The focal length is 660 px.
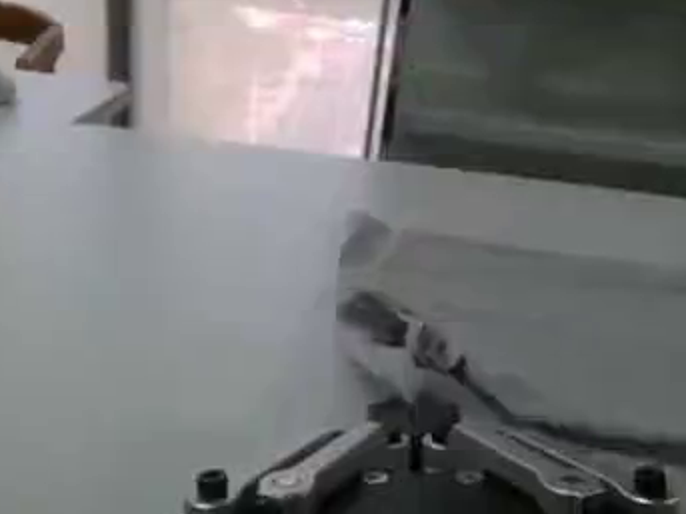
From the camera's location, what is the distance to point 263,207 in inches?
21.74

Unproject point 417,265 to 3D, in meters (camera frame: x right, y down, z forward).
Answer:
(0.054, 0.006, 0.473)

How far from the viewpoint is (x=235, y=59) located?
70.13 inches

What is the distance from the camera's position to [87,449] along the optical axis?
28.2 cm

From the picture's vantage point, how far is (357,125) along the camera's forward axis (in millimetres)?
1816

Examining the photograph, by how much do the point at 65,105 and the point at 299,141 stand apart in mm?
1119

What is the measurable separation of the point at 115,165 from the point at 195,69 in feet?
4.22

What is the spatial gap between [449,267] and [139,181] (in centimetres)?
28.2

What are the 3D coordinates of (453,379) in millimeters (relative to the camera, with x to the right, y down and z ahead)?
(59, 65, 352)

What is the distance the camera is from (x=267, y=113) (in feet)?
6.01

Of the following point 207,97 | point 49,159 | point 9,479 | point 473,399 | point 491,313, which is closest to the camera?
point 9,479

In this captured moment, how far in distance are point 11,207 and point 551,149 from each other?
3.217ft

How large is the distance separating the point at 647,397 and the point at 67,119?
627 millimetres

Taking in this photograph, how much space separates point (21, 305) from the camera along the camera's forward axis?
14.88 inches

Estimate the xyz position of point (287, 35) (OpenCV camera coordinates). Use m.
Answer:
(-0.146, -0.586, 1.743)

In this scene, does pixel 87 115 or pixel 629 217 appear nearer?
pixel 629 217

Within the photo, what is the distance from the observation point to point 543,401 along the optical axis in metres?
0.34

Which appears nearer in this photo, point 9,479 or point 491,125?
point 9,479

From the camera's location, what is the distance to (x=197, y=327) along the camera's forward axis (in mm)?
377

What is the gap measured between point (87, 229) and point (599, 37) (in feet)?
4.55

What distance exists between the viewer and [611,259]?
52.9 centimetres

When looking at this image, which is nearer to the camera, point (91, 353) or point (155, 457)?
point (155, 457)

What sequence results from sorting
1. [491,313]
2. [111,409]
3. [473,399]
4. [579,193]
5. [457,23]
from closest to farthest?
[111,409] → [473,399] → [491,313] → [579,193] → [457,23]
